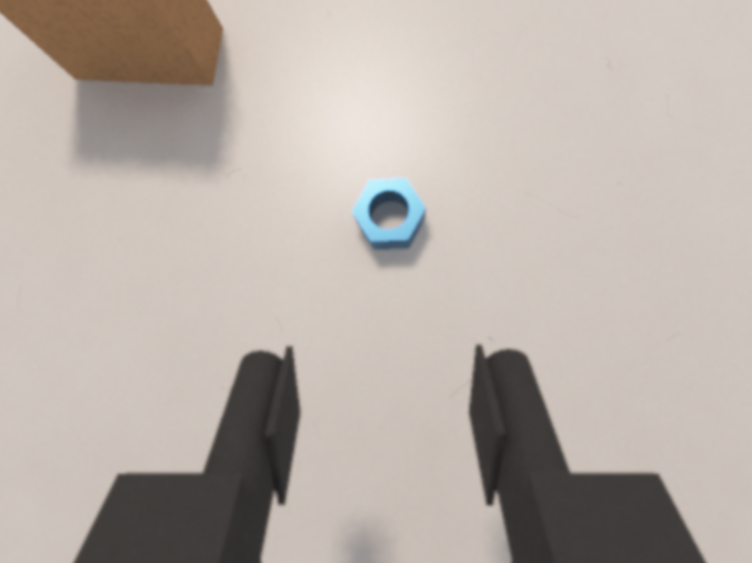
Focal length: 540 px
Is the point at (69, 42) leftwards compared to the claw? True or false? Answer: True.
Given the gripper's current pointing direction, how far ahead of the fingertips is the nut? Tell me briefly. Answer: Approximately 10.7 cm.
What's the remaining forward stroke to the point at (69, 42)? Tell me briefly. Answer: Estimated 14.6 cm.
